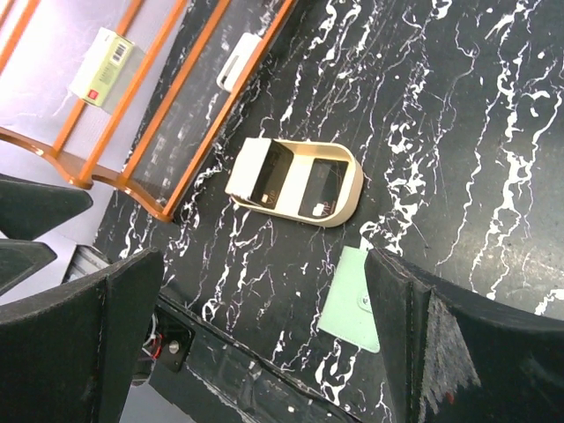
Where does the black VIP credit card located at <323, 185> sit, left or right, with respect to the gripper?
right

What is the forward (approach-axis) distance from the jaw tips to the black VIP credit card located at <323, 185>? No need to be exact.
25 cm

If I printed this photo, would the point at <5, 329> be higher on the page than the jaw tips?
no

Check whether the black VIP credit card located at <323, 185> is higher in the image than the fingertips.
yes

